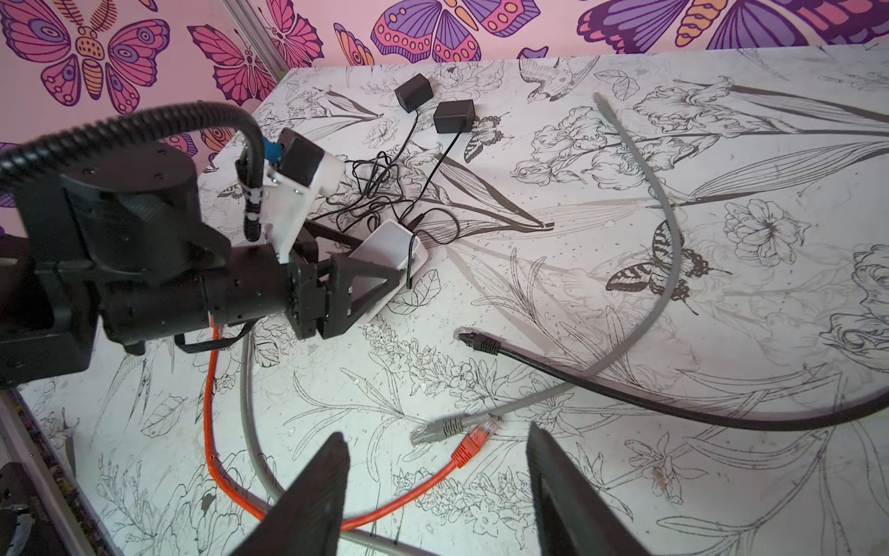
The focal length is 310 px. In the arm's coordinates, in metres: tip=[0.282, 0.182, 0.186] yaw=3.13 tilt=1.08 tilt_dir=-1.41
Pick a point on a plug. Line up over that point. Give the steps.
Plug: at (455, 112)
Where the gripper would land: (503, 475)
Error right in the picture ≈ -0.009 m
Error up in the picture ≈ 0.384 m
Picture right, in the arm's axes = (cos(yaw), sin(yaw)) = (cos(3.13), sin(3.13)) = (-1.000, 0.012)
Picture up, in the arm's axes = (-sin(yaw), cos(yaw)) = (-0.012, -1.000)
Move = error right * picture right + error up * picture up = -0.009 * (-1.000, 0.012) + 0.384 * (-0.012, -1.000) = (0.004, -0.384) m
New position = tip + move = (0.282, 0.182) + (0.004, -0.384) = (0.286, -0.202) m
Length of the move = sqrt(0.004^2 + (-0.384)^2) = 0.384 m
Already lined up (within 0.02 m)? 0.384 >= 0.02, so no
